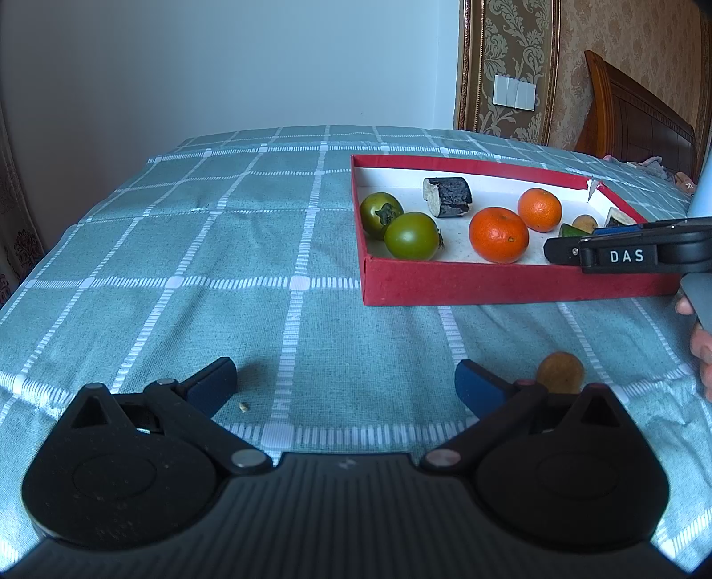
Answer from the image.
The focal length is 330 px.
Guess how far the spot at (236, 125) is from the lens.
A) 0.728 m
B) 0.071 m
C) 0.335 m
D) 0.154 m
A
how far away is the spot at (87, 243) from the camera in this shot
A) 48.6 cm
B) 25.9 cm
B
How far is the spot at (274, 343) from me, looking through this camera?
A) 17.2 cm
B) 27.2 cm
A
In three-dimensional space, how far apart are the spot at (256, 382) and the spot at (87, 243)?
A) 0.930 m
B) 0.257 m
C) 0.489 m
B
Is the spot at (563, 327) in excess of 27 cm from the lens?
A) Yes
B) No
B
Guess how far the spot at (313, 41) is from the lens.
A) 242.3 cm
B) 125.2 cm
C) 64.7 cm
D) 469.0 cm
C
